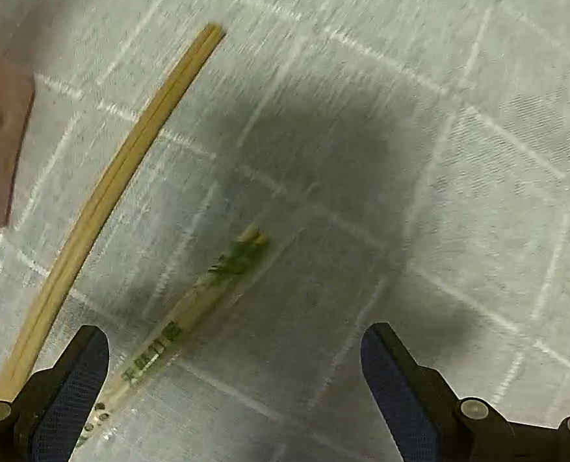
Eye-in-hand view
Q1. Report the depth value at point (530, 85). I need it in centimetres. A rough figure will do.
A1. 16 centimetres

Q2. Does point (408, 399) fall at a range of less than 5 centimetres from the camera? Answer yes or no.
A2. no

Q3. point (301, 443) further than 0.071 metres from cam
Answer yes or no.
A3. yes

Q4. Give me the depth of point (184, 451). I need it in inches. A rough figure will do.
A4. 5 inches

